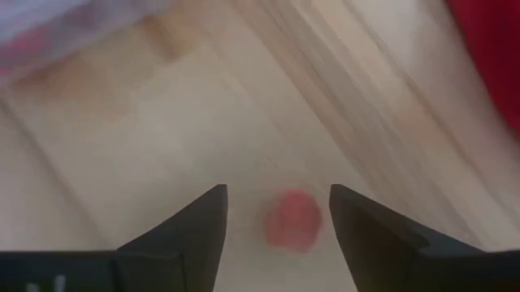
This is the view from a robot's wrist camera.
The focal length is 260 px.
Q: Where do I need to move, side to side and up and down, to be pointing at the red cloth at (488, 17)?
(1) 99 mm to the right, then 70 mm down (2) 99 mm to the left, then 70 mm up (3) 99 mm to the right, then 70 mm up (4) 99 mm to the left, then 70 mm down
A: 3
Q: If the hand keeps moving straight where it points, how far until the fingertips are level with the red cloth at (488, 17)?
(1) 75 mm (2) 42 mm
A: 2
